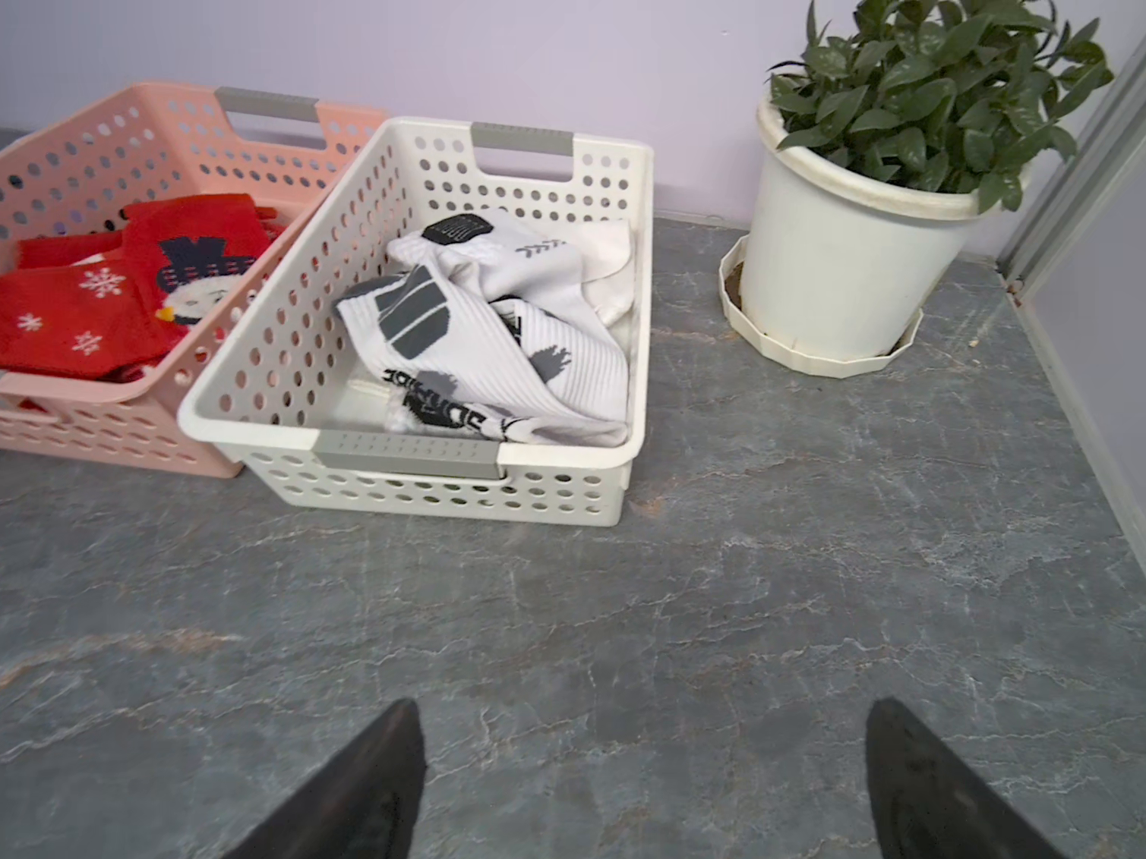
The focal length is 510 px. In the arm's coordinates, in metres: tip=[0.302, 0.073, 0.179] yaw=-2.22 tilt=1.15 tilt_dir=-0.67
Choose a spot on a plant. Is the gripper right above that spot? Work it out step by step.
Plant: pixel (933, 99)
Spot straight below the gripper: (618, 825)
Offset right in the image ≈ 0.145 m
Offset up in the image ≈ 0.273 m
Image right, in the arm's axes = (cos(yaw), sin(yaw)) = (cos(-2.22), sin(-2.22)) = (-0.605, -0.797)
Image up, in the arm's axes = (-sin(yaw), cos(yaw)) = (0.797, -0.605)
Move = offset right × image right + offset up × image up = 0.145 × (-0.605, -0.797) + 0.273 × (0.797, -0.605) = (0.130, -0.281) m
Target = tip + move = (0.302, 0.073) + (0.130, -0.281) = (0.432, -0.208) m
Distance to move = √(0.130² + (-0.281)²) = 0.310 m
Lined up (within 0.02 m)? 0.310 ≥ 0.02, so no
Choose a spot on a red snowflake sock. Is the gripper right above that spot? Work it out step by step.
Red snowflake sock: pixel (62, 320)
Spot straight below the gripper: (618, 825)
Offset right in the image ≈ -0.350 m
Offset up in the image ≈ 0.224 m
Image right, in the arm's axes = (cos(yaw), sin(yaw)) = (cos(-2.22), sin(-2.22)) = (-0.605, -0.797)
Image up, in the arm's axes = (-sin(yaw), cos(yaw)) = (0.797, -0.605)
Move = offset right × image right + offset up × image up = -0.350 × (-0.605, -0.797) + 0.224 × (0.797, -0.605) = (0.390, 0.143) m
Target = tip + move = (0.302, 0.073) + (0.390, 0.143) = (0.692, 0.216) m
Distance to move = √(0.390² + 0.143²) = 0.415 m
Lined up (within 0.02 m)? 0.415 ≥ 0.02, so no
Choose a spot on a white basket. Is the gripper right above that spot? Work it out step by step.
White basket: pixel (269, 403)
Spot straight below the gripper: (618, 825)
Offset right in the image ≈ -0.199 m
Offset up in the image ≈ 0.168 m
Image right, in the arm's axes = (cos(yaw), sin(yaw)) = (cos(-2.22), sin(-2.22)) = (-0.605, -0.797)
Image up, in the arm's axes = (-sin(yaw), cos(yaw)) = (0.797, -0.605)
Move = offset right × image right + offset up × image up = -0.199 × (-0.605, -0.797) + 0.168 × (0.797, -0.605) = (0.254, 0.057) m
Target = tip + move = (0.302, 0.073) + (0.254, 0.057) = (0.556, 0.130) m
Distance to move = √(0.254² + 0.057²) = 0.260 m
Lined up (within 0.02 m)? 0.260 ≥ 0.02, so no
